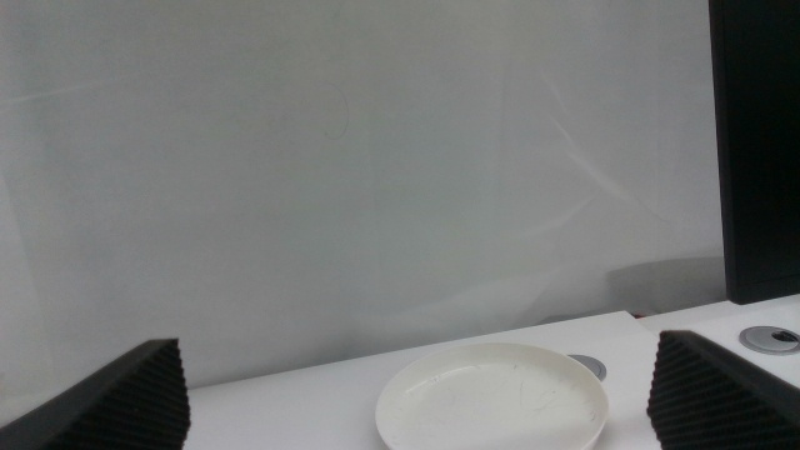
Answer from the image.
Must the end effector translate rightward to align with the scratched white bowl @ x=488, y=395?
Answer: yes
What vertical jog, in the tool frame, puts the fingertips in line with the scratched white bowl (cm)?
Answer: 23.9cm down
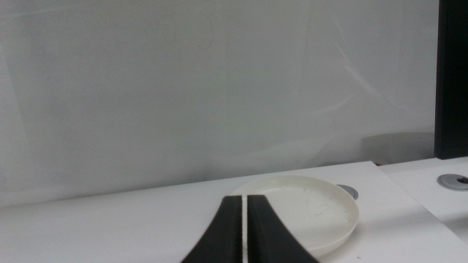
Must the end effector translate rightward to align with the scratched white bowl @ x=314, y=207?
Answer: yes
